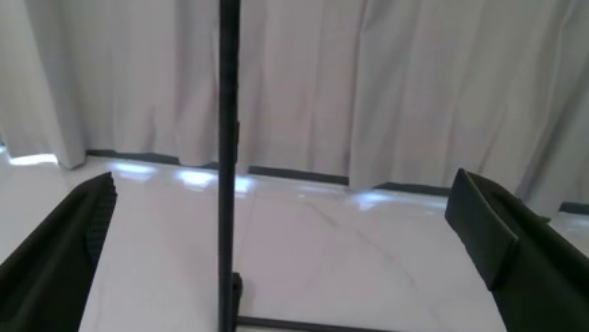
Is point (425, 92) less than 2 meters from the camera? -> Yes
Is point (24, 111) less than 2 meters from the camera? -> Yes
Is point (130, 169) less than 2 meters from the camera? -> Yes
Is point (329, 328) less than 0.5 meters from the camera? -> No
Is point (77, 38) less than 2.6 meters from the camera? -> Yes
